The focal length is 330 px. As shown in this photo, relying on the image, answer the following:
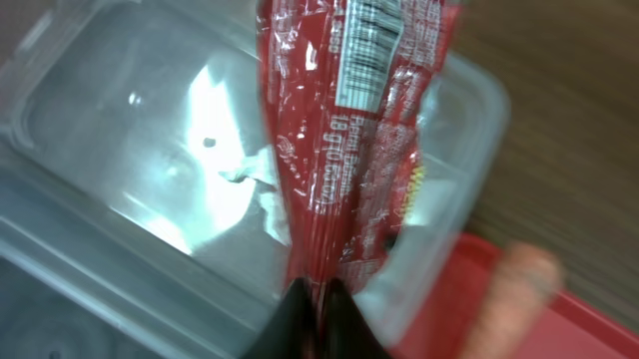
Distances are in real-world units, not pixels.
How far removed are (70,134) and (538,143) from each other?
1.273 feet

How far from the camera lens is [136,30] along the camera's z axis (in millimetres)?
273

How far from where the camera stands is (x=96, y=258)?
24.4cm

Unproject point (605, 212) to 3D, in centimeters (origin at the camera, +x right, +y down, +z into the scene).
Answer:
(23.8, 2.7, 26.7)

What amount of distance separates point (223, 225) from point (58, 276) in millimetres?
127

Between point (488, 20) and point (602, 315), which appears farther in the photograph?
point (488, 20)

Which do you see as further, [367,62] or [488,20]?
[488,20]

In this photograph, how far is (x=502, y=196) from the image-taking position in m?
0.266

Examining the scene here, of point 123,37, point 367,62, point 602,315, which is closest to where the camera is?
point 367,62

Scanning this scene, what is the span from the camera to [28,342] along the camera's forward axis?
0.233 metres

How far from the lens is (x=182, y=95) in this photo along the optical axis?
10.47 inches

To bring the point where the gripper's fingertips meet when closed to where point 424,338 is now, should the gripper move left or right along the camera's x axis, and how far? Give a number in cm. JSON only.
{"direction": "right", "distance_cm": 8.1}

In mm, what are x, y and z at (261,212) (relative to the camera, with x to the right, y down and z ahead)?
(-46, 25, 255)

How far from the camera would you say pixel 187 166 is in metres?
0.258

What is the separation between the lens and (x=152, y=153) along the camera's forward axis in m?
0.258

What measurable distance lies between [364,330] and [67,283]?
0.271 m

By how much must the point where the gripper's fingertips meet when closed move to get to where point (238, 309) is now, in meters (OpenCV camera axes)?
(-0.061, 0.064, 0.148)

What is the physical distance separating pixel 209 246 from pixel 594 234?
313 mm

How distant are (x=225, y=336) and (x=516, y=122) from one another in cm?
29.4

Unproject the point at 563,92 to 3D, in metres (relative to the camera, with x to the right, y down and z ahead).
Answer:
(0.214, -0.078, 0.281)

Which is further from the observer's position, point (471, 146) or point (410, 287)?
point (471, 146)

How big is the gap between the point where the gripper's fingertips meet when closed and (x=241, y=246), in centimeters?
16.7

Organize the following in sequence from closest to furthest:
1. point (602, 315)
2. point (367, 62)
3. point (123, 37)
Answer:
point (367, 62)
point (602, 315)
point (123, 37)

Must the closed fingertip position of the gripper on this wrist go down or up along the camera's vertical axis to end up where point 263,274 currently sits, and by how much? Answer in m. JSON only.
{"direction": "down", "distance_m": 0.038}

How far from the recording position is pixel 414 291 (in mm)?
250

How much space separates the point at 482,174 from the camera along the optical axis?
0.268m

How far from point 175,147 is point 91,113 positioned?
0.075 metres
